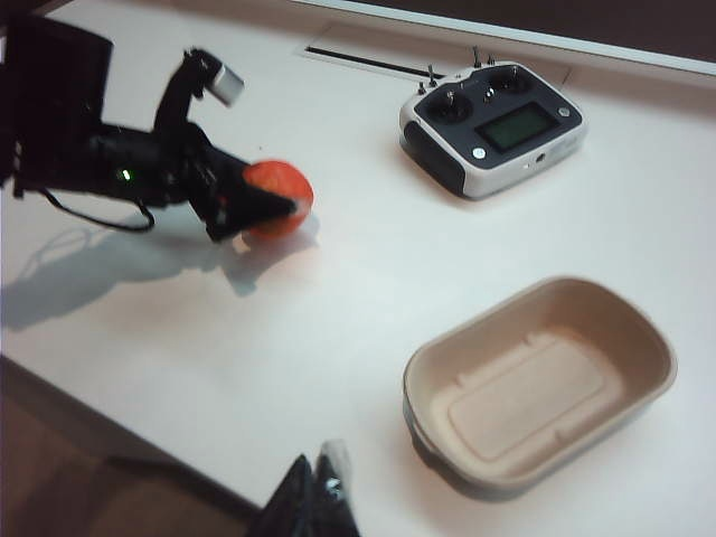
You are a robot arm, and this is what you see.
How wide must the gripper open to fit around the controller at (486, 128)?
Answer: Roughly 15.9 centimetres
